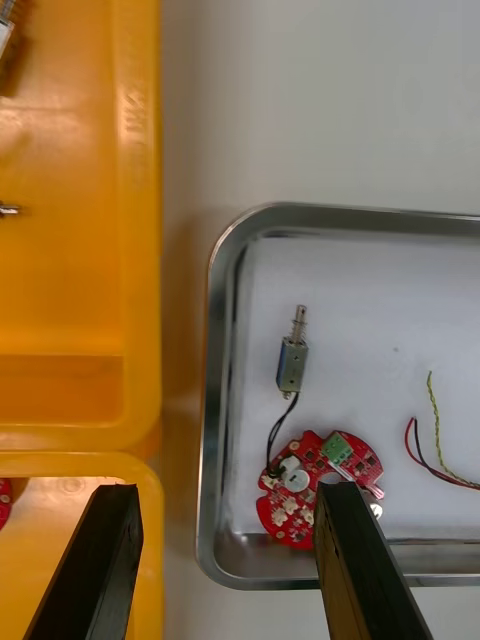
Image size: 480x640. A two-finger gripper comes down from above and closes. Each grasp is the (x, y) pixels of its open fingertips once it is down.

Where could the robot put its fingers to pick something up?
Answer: [[261, 351], [317, 357]]

